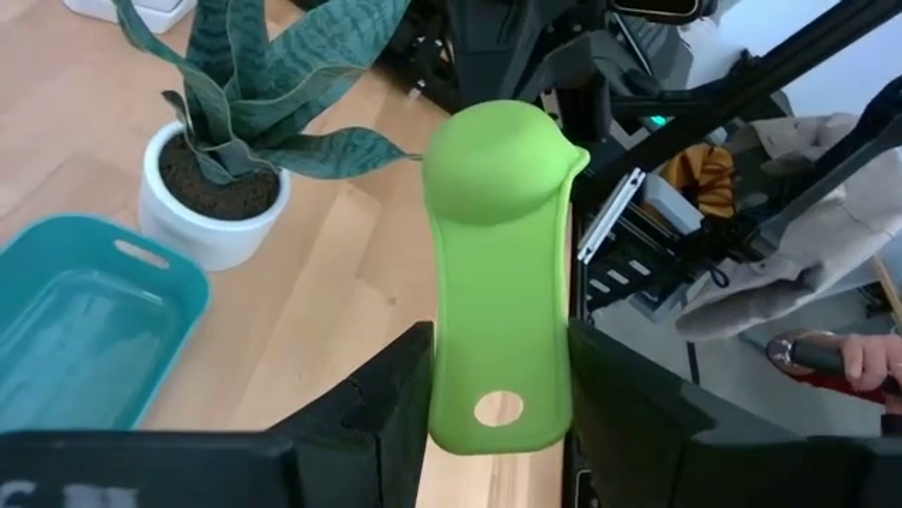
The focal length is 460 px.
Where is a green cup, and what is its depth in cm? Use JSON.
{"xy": [496, 275], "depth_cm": 11.3}
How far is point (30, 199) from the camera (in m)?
0.318
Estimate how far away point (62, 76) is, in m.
0.365
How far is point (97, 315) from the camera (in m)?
0.310
